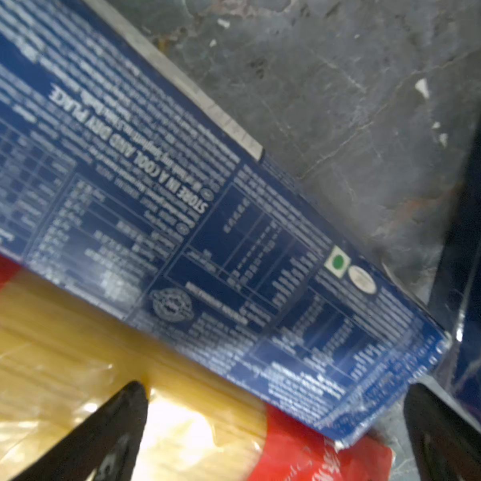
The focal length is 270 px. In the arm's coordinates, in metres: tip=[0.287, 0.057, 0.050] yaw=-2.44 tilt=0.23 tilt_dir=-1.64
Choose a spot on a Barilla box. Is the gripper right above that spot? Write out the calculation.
Barilla box: at (76, 157)
Spot straight below the gripper: (270, 371)
Offset right in the picture ~ -0.051 m
Offset up in the picture ~ 0.074 m
Picture right, in the arm's axes = (cos(yaw), sin(yaw)) = (cos(-2.44), sin(-2.44)) = (-0.764, -0.645)
Picture up, in the arm's axes = (-sin(yaw), cos(yaw)) = (0.645, -0.764)
Move = offset right * picture right + offset up * picture up = -0.051 * (-0.764, -0.645) + 0.074 * (0.645, -0.764) = (0.087, -0.024) m
Target = tip + move = (0.287, 0.057) + (0.087, -0.024) = (0.374, 0.033) m
Length of the move = sqrt(0.087**2 + (-0.024)**2) = 0.090 m
Lined up (within 0.02 m)? 0.090 >= 0.02, so no
